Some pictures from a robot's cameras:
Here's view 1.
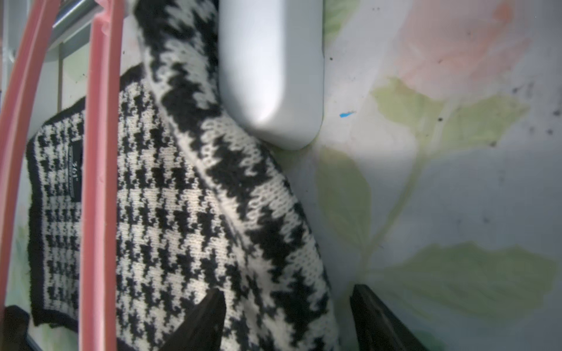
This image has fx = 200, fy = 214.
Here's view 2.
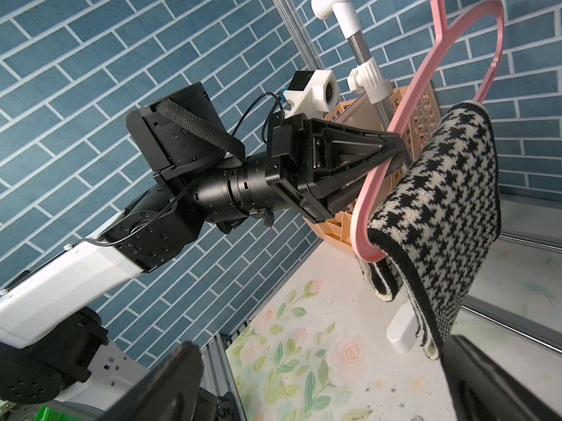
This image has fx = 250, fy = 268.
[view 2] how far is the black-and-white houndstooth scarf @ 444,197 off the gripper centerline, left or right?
Maybe 13 cm to the right.
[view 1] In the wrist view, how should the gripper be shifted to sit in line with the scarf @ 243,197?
1 cm to the left and 5 cm up in the tool frame.
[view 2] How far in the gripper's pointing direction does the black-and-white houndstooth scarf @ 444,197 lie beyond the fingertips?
The black-and-white houndstooth scarf @ 444,197: 17 cm.
